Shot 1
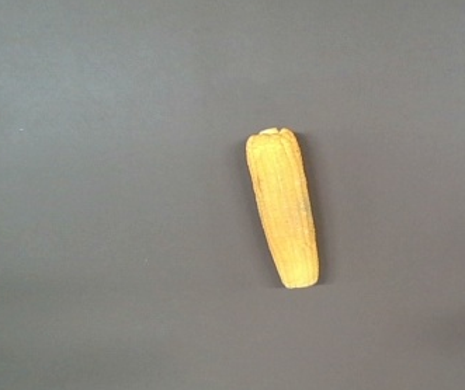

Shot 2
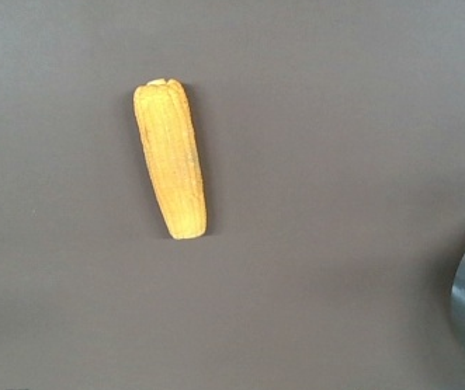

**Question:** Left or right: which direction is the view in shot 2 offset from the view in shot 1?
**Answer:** Right

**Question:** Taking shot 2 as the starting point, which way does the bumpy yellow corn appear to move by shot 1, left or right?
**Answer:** Right

